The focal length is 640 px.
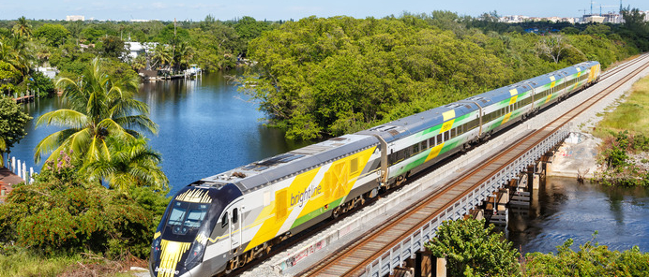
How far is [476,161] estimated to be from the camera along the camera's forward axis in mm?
44733

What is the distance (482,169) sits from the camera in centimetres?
4198

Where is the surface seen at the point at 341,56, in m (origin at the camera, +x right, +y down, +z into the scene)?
(1.85, -8.75, 68.19)

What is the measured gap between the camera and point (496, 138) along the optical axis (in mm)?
51845

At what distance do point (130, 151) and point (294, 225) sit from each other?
8828 mm

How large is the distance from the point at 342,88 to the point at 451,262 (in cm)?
4043

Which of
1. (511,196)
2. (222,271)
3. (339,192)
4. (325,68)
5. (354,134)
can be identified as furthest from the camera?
(325,68)

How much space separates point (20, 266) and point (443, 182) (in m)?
24.1

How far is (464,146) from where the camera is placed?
46.3 meters

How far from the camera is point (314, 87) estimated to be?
68322 mm

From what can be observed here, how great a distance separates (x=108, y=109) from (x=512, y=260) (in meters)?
20.7

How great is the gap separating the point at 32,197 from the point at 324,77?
45.0 m

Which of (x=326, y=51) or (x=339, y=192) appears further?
(x=326, y=51)

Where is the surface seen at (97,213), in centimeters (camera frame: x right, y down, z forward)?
(-866, 288, 2441)

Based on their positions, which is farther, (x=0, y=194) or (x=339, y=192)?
(x=0, y=194)

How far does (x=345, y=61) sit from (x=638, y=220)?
3241cm

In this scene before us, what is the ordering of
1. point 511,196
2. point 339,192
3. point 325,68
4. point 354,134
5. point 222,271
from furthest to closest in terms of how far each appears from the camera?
point 325,68 → point 511,196 → point 354,134 → point 339,192 → point 222,271

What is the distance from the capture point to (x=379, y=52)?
7061cm

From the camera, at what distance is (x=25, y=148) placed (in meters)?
64.4

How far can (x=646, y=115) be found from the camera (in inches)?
2779

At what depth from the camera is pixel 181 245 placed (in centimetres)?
2107

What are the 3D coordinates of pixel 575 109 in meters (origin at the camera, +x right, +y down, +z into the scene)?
(27.25, -3.21, 69.38)

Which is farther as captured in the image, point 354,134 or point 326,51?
point 326,51
